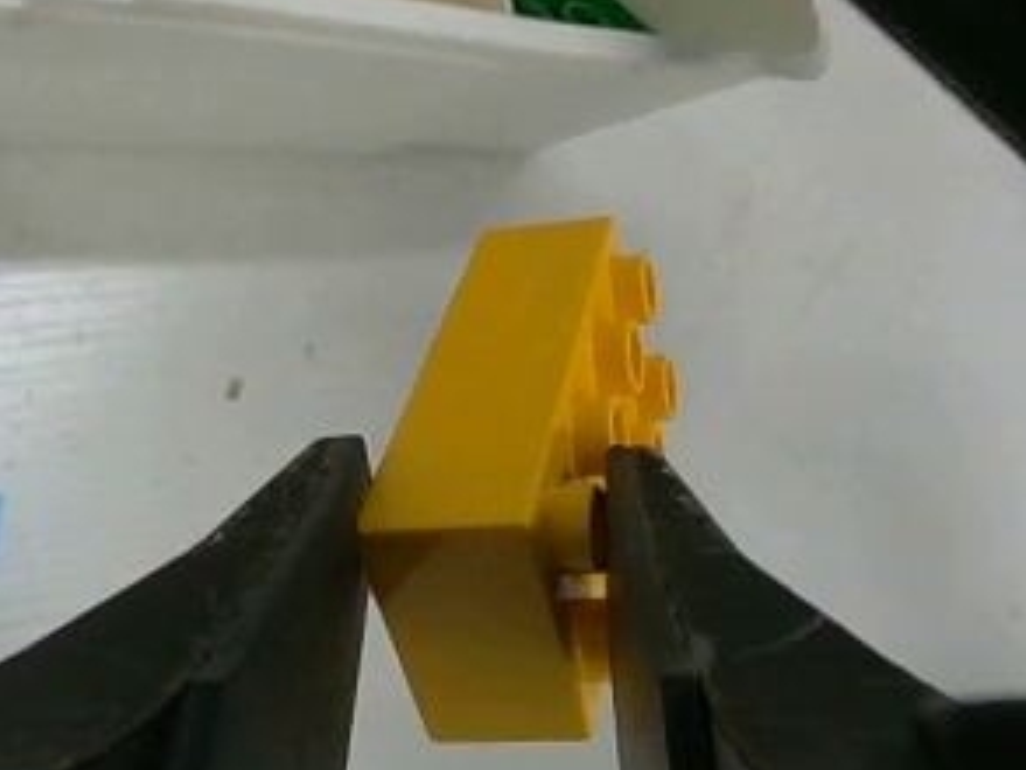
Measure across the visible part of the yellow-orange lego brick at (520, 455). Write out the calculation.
Physical size: about 6.7 cm
Opposite edges: (445, 741), (582, 220)
Size in the image = sqrt((582 - 445)^2 + (741 - 220)^2) = 539 px
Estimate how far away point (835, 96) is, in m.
0.538
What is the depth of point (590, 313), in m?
0.167
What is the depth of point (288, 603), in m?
0.100
